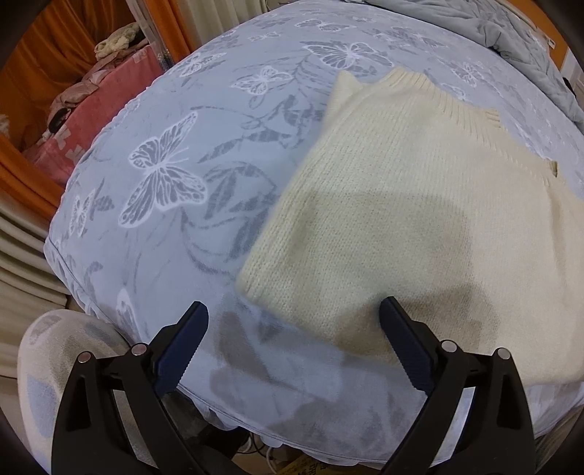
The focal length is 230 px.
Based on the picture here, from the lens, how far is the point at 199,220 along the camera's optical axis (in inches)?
5.87

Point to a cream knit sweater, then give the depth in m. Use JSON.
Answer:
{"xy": [402, 205], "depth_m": 0.105}

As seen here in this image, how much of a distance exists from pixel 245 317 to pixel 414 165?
131 millimetres

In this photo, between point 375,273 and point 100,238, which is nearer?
point 375,273

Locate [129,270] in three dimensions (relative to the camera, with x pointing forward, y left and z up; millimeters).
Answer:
(141, 126, -25)

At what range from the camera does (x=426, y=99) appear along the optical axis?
0.441ft

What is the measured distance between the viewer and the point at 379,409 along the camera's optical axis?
0.10m

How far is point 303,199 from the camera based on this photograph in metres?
0.11

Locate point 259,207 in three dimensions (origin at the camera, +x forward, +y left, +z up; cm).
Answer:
(14.8, 2.1, 2.1)

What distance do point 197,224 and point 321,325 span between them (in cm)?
10.6

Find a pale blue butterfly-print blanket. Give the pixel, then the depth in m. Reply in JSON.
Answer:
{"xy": [175, 190], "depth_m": 0.162}

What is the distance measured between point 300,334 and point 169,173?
16.6 centimetres

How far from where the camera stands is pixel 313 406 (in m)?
0.10

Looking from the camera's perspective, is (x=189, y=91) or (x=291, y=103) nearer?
(x=291, y=103)

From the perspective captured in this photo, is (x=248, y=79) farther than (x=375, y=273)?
Yes

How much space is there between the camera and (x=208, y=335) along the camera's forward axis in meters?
0.12

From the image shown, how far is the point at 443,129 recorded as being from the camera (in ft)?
0.40

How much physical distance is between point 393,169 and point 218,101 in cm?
19.9

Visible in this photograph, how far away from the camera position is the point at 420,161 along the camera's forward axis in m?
0.11
